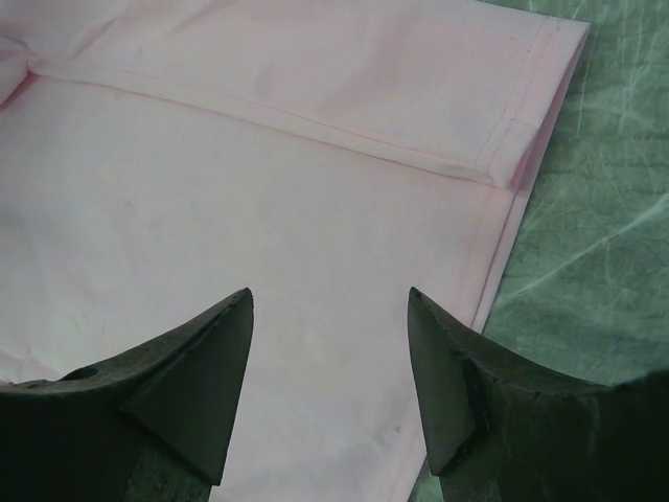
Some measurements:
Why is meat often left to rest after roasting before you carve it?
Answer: So it keeps more of its juices
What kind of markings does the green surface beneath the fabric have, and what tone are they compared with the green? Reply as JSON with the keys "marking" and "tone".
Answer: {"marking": "streaks", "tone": "lighter"}
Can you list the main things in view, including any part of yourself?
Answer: Pink cloth, green surface, two black gripper fingers
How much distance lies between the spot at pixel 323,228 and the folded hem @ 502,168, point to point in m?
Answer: Close to 0.108 m.
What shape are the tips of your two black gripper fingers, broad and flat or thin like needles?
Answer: Broad and flat
